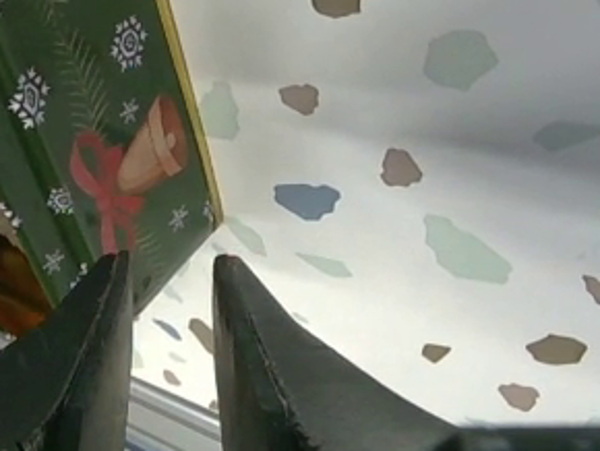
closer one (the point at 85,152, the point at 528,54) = the point at 528,54
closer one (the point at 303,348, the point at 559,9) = the point at 303,348
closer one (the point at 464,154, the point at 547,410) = the point at 464,154
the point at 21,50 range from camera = 13.6 centimeters
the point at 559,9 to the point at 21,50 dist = 8.7 centimeters
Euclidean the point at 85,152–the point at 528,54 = 8.3 centimeters
